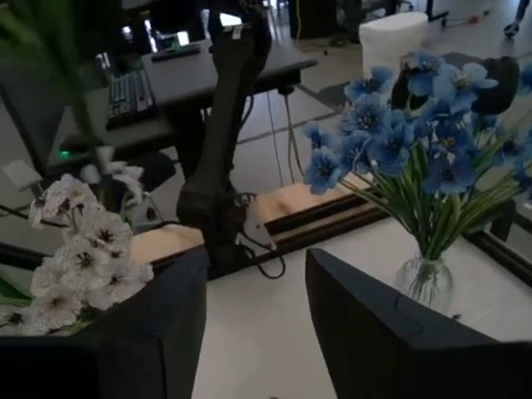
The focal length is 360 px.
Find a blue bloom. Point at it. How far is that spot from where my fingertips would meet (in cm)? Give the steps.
Where the fingertips would meet: pixel (259, 263), depth: about 10.9 cm
Blue bloom: pixel (375, 84), depth: about 26.7 cm
Forward = object depth - fingertip depth = 26.7 - 10.9 = 15.8 cm
Right of the fingertips: about 10.1 cm
Down from the fingertips: about -10.5 cm
Distance = sqrt(forward^2 + right^2 + down^2) = sqrt(15.8^2 + 10.1^2 + (-10.5)^2) = 21.5 cm
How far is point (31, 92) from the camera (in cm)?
148.9
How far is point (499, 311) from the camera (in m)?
0.46
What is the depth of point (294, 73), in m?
0.99
